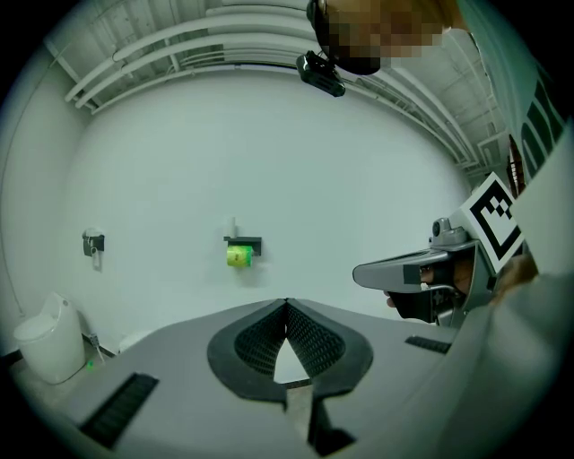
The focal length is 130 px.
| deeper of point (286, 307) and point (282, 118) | point (282, 118) |
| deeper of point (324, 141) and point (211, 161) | point (324, 141) |
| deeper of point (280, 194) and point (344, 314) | point (280, 194) |
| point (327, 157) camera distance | 81.4 centimetres |
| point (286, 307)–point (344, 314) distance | 4.4 centimetres |
